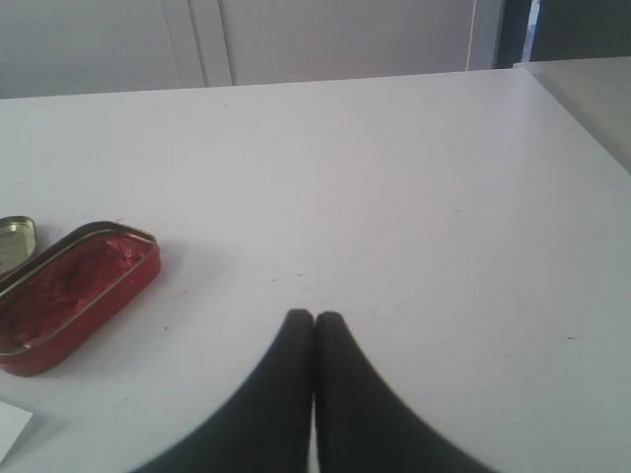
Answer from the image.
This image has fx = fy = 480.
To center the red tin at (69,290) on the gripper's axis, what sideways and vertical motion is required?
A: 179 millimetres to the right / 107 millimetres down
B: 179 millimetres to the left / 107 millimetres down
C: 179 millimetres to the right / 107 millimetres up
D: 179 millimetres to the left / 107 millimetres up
B
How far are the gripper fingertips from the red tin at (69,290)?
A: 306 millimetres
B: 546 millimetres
A
